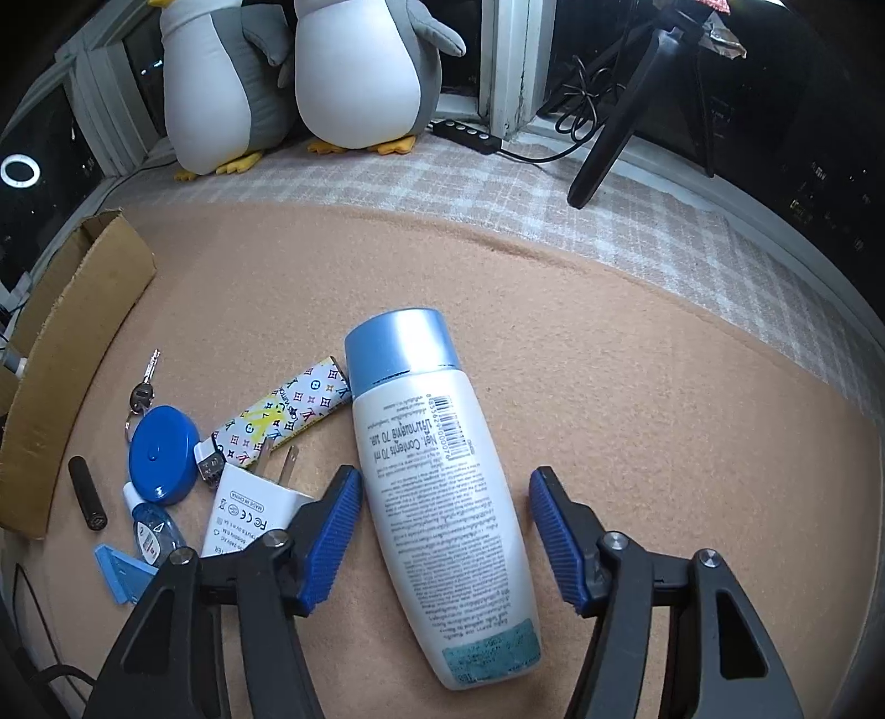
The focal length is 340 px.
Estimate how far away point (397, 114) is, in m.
0.20
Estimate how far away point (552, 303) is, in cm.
16.5
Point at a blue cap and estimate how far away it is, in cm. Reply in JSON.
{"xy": [397, 343], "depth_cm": 12.3}
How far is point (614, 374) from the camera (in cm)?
14.8
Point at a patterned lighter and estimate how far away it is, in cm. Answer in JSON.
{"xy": [318, 390], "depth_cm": 13.6}
